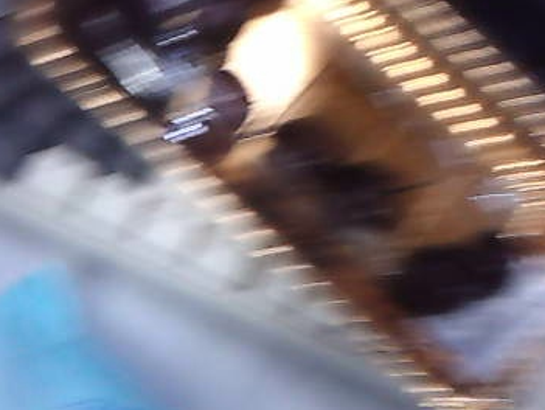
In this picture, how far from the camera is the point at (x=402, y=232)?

~11.3 inches.

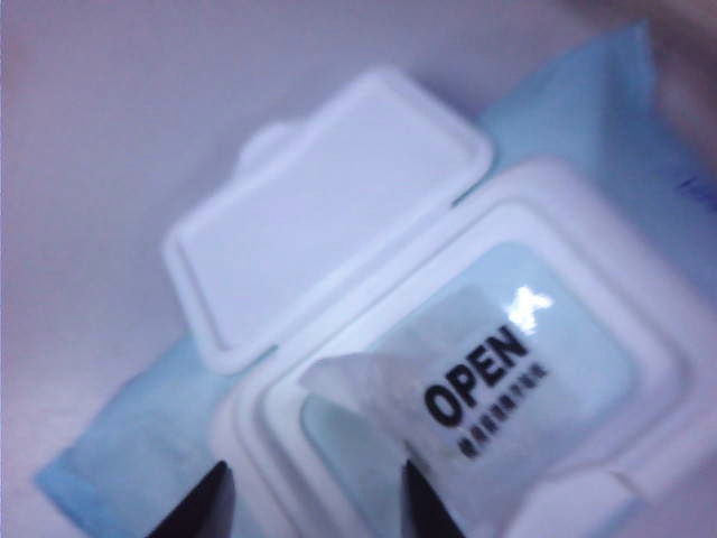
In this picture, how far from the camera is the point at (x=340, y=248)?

~5.8 inches.

